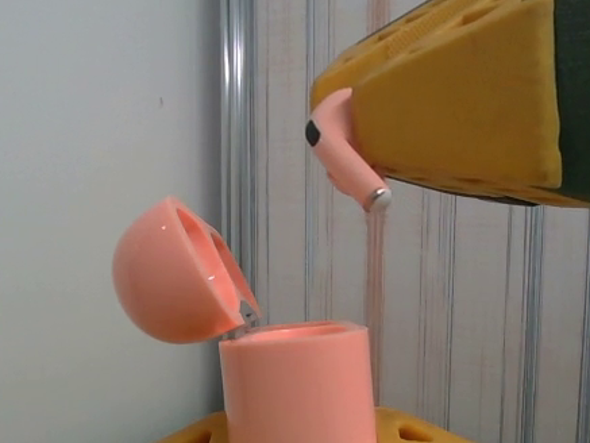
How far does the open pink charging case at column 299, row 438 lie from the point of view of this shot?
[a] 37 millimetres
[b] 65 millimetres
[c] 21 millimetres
[b] 65 millimetres
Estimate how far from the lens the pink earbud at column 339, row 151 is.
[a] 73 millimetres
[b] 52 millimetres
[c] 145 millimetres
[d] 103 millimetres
[d] 103 millimetres
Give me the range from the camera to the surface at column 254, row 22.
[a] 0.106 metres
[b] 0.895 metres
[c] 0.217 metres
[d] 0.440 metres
[b] 0.895 metres
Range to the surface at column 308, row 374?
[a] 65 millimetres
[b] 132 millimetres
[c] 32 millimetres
[a] 65 millimetres
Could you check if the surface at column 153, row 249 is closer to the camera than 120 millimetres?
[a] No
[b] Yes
[b] Yes
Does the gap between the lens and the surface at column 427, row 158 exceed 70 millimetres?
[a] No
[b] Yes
[b] Yes
